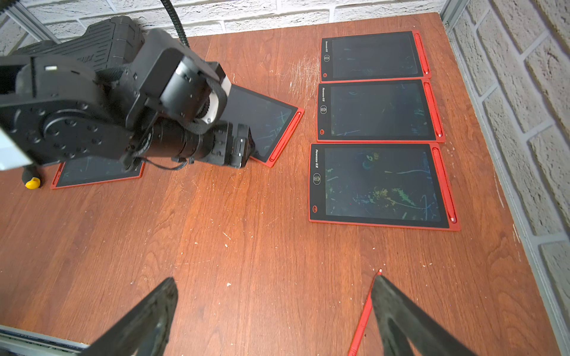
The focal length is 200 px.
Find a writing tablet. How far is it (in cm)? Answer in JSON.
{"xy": [381, 56], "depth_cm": 45.4}
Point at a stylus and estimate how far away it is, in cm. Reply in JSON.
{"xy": [361, 328], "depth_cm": 26.9}
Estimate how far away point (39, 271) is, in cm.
36.0
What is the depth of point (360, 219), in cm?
32.4
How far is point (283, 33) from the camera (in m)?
0.530
